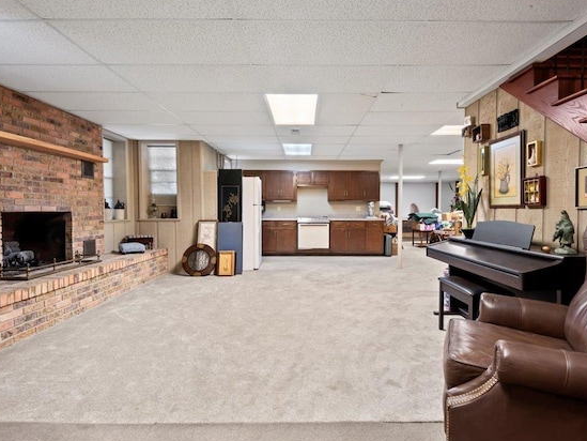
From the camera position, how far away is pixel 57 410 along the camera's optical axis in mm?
1935

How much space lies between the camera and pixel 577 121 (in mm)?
2170

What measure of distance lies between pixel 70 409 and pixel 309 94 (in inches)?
124

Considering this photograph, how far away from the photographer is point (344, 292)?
14.8ft

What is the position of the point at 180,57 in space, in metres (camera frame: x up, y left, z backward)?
(1.25, 0.87, -2.71)

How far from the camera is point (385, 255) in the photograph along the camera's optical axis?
7.87 m

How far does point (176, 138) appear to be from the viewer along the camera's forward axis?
5850 millimetres

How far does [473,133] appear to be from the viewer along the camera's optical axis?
3441 mm

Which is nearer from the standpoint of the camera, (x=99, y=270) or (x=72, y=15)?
(x=72, y=15)

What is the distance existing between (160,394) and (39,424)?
22.4 inches

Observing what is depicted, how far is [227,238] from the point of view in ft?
19.8

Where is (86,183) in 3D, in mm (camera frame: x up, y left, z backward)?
(476, 2671, -4610)

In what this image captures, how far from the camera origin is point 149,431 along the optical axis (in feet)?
5.66

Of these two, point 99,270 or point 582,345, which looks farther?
point 99,270

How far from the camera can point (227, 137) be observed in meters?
5.72

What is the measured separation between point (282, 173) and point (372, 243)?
8.70ft

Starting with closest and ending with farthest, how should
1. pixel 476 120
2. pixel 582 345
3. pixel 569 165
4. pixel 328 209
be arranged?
1. pixel 582 345
2. pixel 569 165
3. pixel 476 120
4. pixel 328 209

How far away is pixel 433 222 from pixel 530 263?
7708 mm

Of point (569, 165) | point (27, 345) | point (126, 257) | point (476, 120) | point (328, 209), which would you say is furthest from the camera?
point (328, 209)

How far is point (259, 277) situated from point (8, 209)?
3.18 metres

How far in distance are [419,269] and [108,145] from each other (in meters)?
5.69

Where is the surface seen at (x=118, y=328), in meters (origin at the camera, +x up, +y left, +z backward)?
(-0.98, 1.60, -3.25)

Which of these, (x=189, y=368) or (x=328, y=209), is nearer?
(x=189, y=368)
